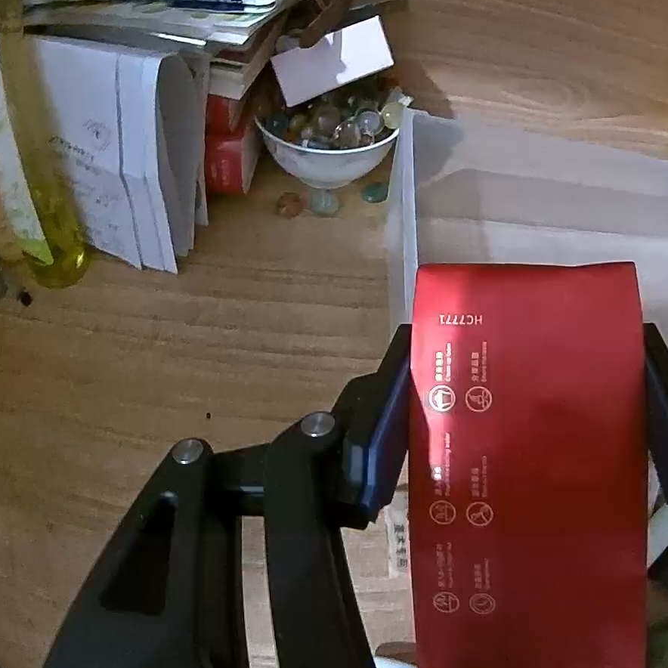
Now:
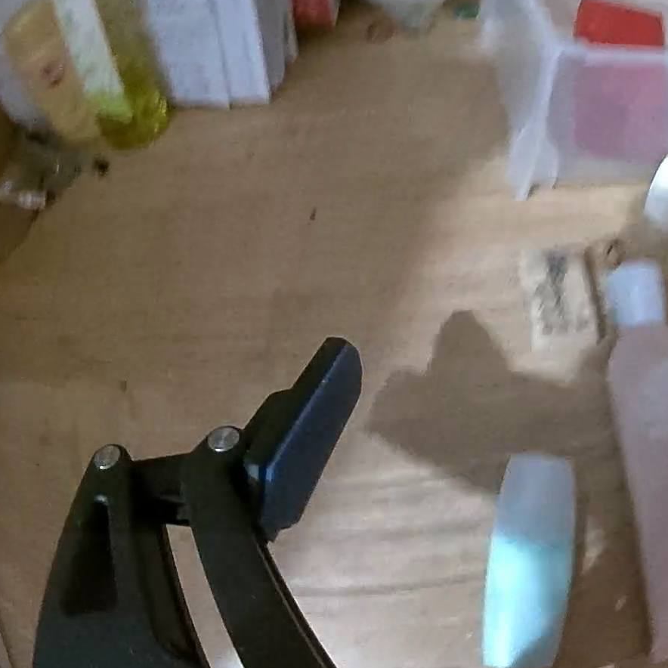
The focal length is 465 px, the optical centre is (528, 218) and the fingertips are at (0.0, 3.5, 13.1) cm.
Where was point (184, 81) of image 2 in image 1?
[100, 233]
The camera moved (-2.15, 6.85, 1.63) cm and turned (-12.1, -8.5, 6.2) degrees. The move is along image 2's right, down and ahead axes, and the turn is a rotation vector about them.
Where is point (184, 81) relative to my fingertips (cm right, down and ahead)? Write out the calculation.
In image 1: (100, 233)
Lens distortion: too large to triangulate
Estimated depth ≈ 20.3 cm
Right of the camera ≈ -19.7 cm
Down from the camera ≈ -7.8 cm
Offset = (right, down, depth) - fingertips = (-19.7, -7.8, 20.3) - (0.0, 3.5, 13.1) = (-19.7, -11.3, 7.2) cm
Is that point where the fingertips would close? no
